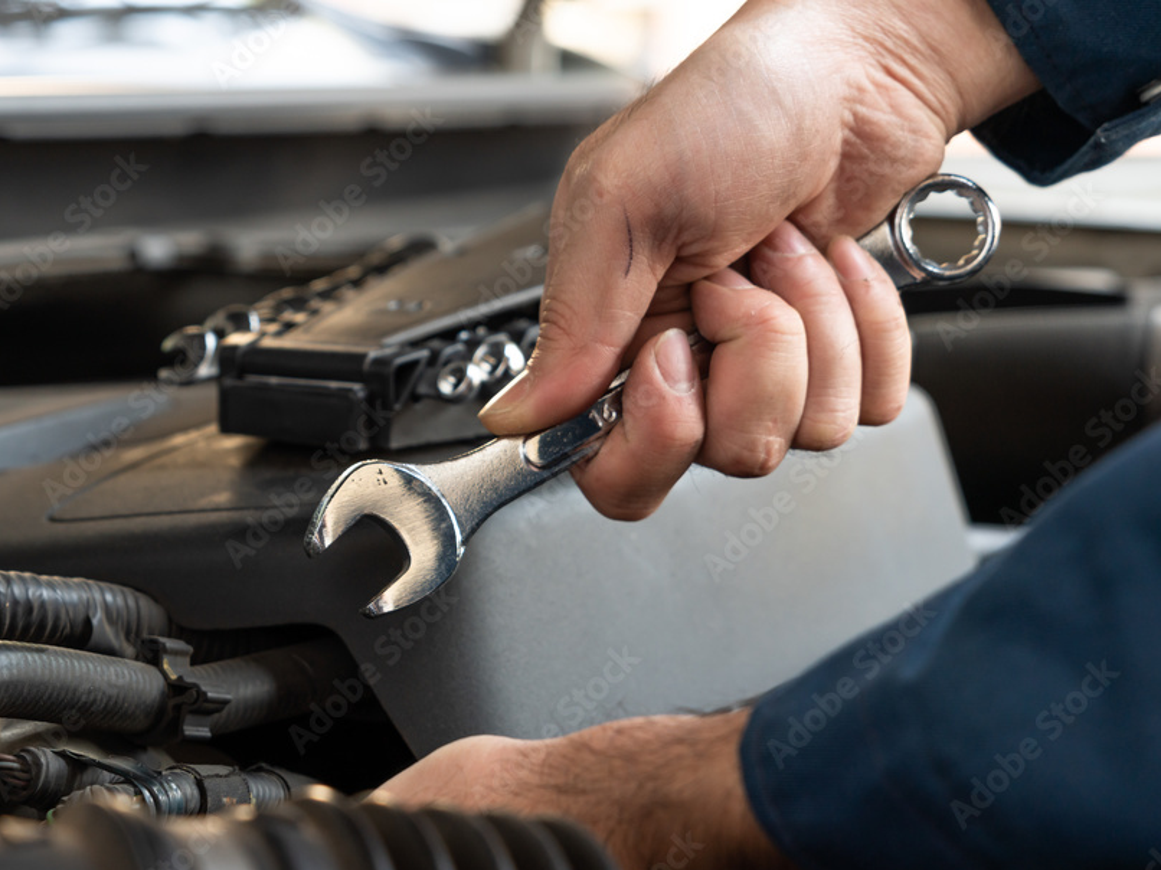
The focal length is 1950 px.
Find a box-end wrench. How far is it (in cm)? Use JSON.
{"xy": [552, 451], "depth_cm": 57.1}
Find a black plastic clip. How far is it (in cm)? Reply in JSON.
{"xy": [179, 693], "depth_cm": 53.8}
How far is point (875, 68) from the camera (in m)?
0.618
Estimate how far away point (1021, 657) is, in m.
0.411
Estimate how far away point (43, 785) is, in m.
0.492
